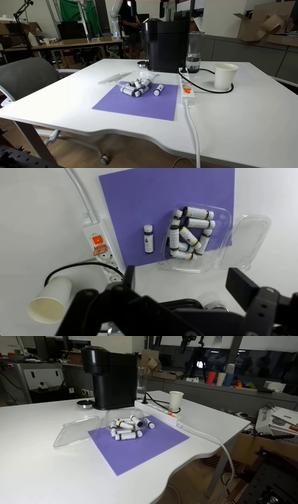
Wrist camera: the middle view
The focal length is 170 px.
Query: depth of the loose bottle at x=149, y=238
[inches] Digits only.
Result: 17.7
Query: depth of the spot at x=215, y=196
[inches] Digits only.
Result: 17.4
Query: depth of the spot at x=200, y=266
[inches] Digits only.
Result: 21.2
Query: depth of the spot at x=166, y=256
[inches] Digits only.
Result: 19.9
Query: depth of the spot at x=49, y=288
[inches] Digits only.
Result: 17.3
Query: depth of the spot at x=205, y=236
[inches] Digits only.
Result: 18.4
